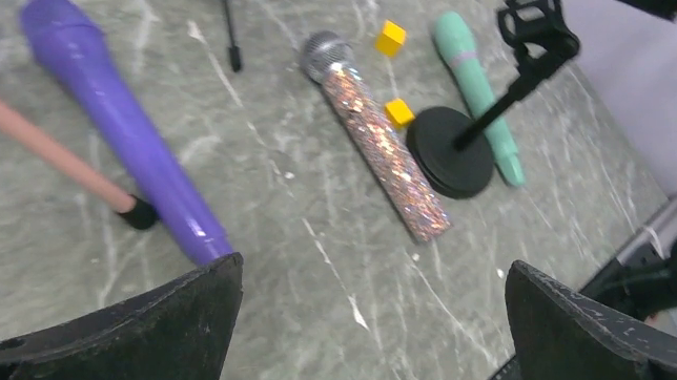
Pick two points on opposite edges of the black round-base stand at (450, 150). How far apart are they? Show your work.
Real span: about 10.9 cm
Edge pixels: (424, 111), (478, 192)
Span in pixels = sqrt((478 - 424)^2 + (192 - 111)^2) = 97 px
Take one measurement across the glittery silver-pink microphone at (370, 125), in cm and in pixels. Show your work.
Real span: about 22.7 cm
Edge pixels: (311, 35), (441, 232)
Span in pixels = sqrt((441 - 311)^2 + (232 - 35)^2) = 236 px
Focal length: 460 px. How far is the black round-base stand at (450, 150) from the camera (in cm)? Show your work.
Depth = focal length * real span / span in pixels = 460 * 10.9 / 97 = 51.7 cm
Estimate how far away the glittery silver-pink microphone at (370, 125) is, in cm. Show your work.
Depth = focal length * real span / span in pixels = 460 * 22.7 / 236 = 44.2 cm
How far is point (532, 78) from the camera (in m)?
0.404
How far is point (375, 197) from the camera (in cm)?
44.8
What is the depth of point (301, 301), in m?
0.369
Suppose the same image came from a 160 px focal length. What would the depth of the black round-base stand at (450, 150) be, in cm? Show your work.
Depth = focal length * real span / span in pixels = 160 * 10.9 / 97 = 18.0 cm
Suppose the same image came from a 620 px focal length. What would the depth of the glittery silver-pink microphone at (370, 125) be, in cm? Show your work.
Depth = focal length * real span / span in pixels = 620 * 22.7 / 236 = 59.6 cm
